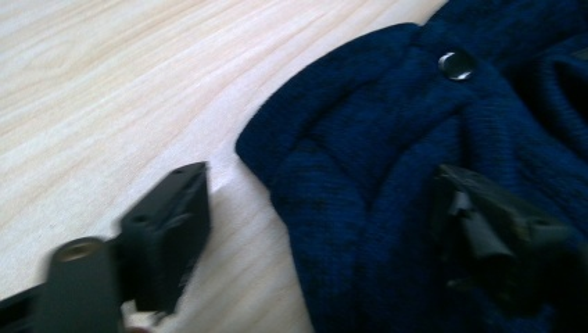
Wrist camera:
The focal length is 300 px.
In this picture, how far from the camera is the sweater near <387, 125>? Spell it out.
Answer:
ninety millimetres
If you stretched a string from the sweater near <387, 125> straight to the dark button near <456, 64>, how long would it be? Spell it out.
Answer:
thirty-four millimetres
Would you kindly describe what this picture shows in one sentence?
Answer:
A dark blue piece of fabric, apparently a garment, with a shiny round button lies on a light wood-grain surface, with two black gripper fingers in the foreground.
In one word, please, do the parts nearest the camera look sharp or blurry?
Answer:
Blurry
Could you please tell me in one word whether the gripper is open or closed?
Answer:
Open
